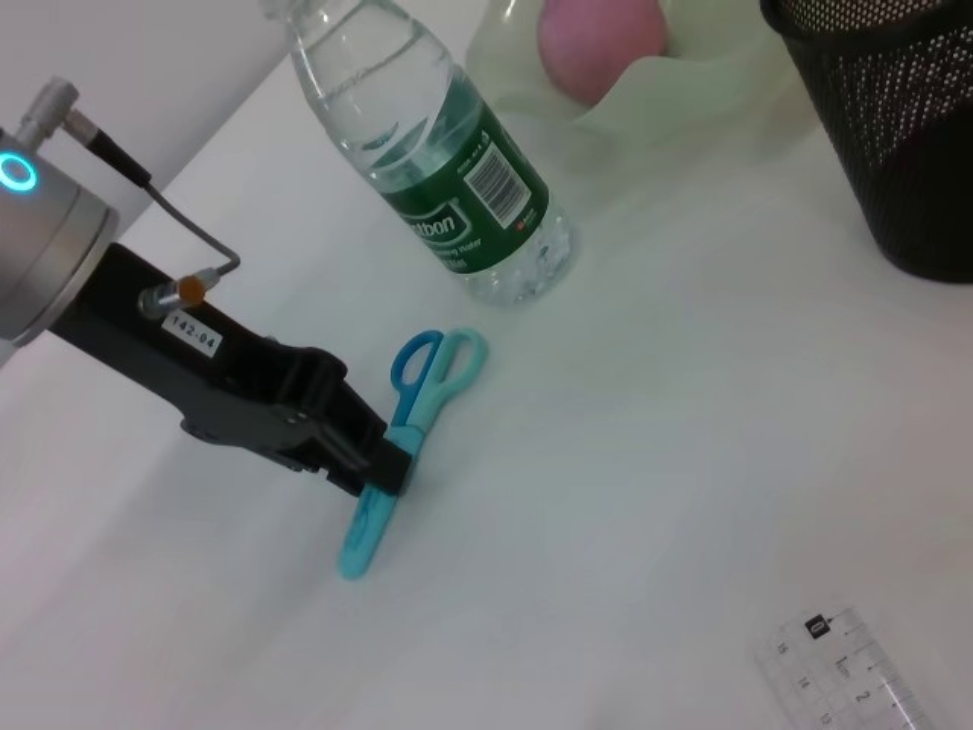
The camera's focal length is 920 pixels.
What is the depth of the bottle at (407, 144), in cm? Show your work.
True size ≈ 5.7 cm
Edge pixels: (363, 176), (478, 93)
Apparent size = sqrt((478 - 363)^2 + (176 - 93)^2) = 142 px
Depth = focal length * true size / apparent size = 920 * 5.7 / 142 = 36.9 cm
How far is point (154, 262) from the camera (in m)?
0.715
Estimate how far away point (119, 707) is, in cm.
41.4
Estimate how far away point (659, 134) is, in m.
0.424
